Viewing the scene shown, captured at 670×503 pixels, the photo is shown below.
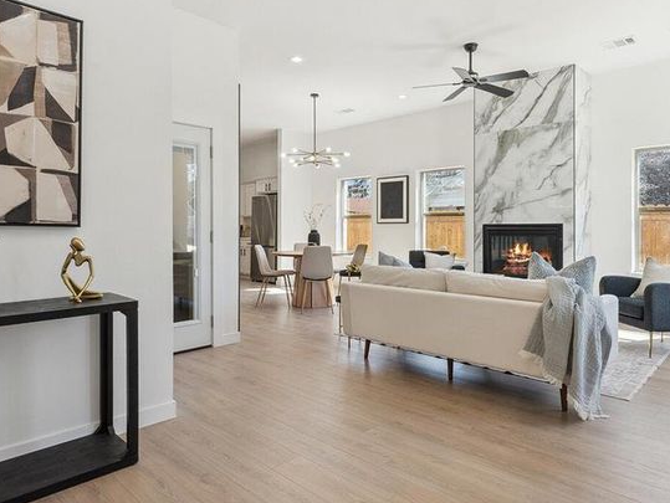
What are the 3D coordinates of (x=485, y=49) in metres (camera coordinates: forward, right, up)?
(5.45, 1.69, 2.28)

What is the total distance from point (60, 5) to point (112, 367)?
6.32 feet

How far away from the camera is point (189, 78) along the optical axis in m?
4.46

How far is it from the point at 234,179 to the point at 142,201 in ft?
6.78

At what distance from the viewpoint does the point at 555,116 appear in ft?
20.3

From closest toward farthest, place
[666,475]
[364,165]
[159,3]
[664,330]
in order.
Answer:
1. [666,475]
2. [159,3]
3. [664,330]
4. [364,165]

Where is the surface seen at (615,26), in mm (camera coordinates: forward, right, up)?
(4856, 2809, 2252)

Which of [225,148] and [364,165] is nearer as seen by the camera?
[225,148]

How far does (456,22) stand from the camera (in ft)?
15.6

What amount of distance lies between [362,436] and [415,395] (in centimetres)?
80

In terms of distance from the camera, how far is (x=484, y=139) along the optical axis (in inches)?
272

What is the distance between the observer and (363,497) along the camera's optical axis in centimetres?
214

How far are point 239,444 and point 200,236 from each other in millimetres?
2435

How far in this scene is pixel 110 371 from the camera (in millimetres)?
2664

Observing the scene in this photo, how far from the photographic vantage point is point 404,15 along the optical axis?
15.0 feet

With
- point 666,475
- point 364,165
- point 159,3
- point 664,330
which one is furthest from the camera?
point 364,165

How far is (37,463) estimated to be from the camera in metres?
2.34

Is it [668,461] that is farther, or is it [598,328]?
[598,328]

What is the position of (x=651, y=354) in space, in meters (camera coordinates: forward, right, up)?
(4.53, 2.91, -0.94)

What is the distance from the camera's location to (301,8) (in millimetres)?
4406

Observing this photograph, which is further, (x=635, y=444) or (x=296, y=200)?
(x=296, y=200)

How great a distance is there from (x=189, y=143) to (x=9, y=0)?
2.22m

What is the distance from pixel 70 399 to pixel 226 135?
294cm
